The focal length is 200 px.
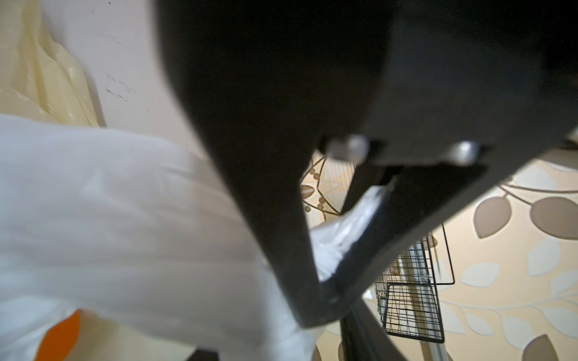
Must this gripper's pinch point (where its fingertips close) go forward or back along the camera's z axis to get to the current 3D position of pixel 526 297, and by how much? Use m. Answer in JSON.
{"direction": "forward", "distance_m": 0.315}

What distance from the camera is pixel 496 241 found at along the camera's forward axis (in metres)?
0.42

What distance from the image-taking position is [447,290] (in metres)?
0.45

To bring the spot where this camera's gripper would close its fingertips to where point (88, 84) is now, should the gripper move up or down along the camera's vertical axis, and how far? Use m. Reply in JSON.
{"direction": "up", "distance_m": 0.181}

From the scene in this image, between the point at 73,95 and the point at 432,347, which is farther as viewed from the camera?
the point at 432,347

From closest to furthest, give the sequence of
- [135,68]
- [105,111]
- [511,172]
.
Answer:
[511,172], [105,111], [135,68]

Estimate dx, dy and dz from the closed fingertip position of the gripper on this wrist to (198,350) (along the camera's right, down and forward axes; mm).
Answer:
(-28, -3, -36)

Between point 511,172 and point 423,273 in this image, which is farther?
point 423,273

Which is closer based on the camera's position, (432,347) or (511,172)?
(511,172)

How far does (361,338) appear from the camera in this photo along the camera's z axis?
0.06 meters

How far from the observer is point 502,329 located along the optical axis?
1.399ft

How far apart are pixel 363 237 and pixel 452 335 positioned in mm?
609

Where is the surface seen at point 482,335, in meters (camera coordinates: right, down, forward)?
(0.408, 0.322, 0.437)

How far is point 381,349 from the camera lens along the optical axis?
0.197 ft

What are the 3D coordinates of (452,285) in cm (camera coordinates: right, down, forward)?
(35.1, 22.6, 44.9)

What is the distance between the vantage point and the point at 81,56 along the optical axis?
0.31 m

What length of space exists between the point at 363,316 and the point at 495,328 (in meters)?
0.60

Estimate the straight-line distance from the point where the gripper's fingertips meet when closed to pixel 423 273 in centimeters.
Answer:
48.7

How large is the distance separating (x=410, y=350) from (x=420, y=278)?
0.590ft

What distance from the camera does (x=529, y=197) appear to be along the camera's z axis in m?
0.40

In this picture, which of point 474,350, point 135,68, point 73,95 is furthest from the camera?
point 474,350

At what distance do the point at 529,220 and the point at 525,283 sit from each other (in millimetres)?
122

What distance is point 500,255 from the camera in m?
0.42

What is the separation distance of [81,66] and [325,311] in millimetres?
450

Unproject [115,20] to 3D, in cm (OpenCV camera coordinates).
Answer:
(-32.3, -26.5, 36.6)

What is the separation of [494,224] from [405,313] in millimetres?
263

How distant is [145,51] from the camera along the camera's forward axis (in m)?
0.41
